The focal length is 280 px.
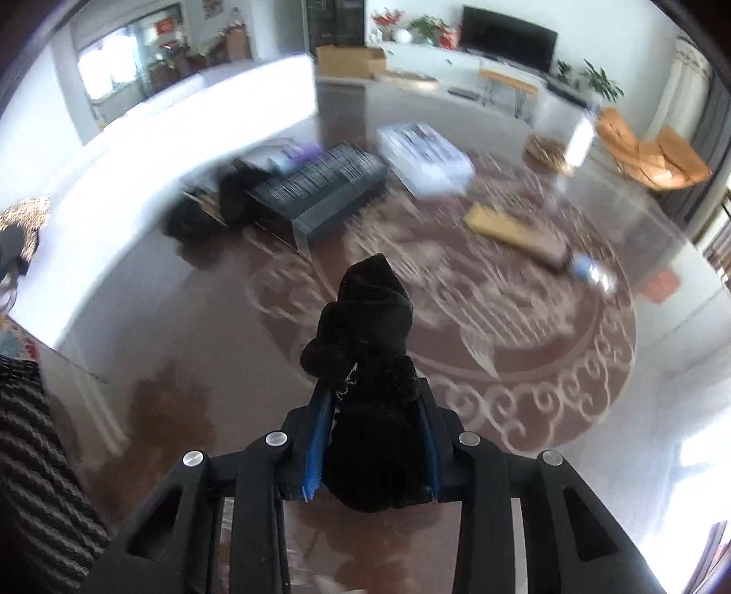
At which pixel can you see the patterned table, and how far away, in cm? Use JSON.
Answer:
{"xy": [570, 365], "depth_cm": 14.9}

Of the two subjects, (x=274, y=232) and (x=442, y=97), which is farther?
(x=442, y=97)

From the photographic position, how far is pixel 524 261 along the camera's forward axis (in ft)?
0.624

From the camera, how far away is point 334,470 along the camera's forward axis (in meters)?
0.085

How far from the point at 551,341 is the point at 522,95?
8.339ft

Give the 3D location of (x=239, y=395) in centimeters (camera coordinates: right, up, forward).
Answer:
(-7.3, -4.6, 14.2)

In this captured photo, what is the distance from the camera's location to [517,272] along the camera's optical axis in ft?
0.606

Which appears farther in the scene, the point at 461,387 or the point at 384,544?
the point at 461,387

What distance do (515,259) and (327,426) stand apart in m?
0.178

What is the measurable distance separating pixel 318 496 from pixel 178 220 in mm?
212

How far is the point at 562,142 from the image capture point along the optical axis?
0.809ft

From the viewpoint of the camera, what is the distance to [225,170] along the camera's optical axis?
18.8 cm

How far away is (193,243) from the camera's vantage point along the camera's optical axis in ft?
0.659

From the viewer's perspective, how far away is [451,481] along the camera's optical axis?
63 millimetres

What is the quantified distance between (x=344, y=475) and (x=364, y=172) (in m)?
0.186

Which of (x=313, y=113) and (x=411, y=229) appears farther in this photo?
(x=313, y=113)

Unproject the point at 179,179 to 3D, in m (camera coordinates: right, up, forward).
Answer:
(-0.206, 0.145, 0.229)

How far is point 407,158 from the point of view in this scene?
20.8cm
